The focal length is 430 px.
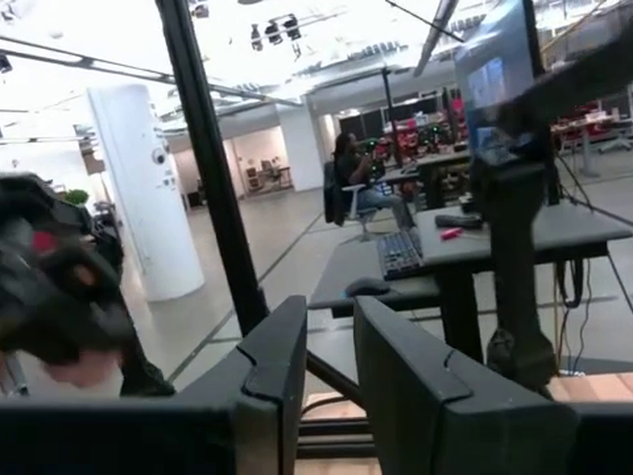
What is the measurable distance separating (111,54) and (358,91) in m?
2.84

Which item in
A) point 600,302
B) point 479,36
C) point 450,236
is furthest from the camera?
point 600,302

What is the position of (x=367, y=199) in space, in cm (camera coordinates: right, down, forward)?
(48.6, -36.6, 421.8)

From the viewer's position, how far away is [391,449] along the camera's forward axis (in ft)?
0.27

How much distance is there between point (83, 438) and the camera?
0.113 feet

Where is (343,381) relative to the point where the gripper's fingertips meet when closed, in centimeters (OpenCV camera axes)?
(3.7, 20.4, 55.4)

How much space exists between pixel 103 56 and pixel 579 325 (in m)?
4.07

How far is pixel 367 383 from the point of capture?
0.09 metres

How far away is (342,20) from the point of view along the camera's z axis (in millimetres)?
4796

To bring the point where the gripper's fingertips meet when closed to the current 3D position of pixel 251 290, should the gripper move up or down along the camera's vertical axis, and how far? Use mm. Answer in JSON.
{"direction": "down", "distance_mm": 61}

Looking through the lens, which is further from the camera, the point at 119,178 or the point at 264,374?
the point at 119,178

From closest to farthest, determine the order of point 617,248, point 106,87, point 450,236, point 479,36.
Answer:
1. point 479,36
2. point 450,236
3. point 617,248
4. point 106,87

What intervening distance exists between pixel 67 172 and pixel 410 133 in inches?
160.01

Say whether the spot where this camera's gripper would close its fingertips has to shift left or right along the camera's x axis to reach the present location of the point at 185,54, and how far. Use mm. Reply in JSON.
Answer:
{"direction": "left", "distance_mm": 182}

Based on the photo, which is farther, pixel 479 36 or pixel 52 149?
pixel 52 149

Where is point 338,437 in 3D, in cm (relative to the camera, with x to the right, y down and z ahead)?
(3.5, 33.3, 71.4)

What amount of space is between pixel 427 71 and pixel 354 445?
5177mm

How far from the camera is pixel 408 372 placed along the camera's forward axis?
0.07 m

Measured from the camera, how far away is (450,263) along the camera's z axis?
108.8 centimetres

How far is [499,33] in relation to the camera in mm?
951

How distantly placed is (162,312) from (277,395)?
4.60m

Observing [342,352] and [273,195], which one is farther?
[273,195]

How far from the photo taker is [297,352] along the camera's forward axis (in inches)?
3.15

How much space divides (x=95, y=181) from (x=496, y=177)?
5252 mm

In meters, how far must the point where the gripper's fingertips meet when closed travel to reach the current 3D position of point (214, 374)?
0.05

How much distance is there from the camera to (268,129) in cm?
542.1

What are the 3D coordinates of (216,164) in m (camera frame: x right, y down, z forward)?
(-0.143, -0.104, 0.603)
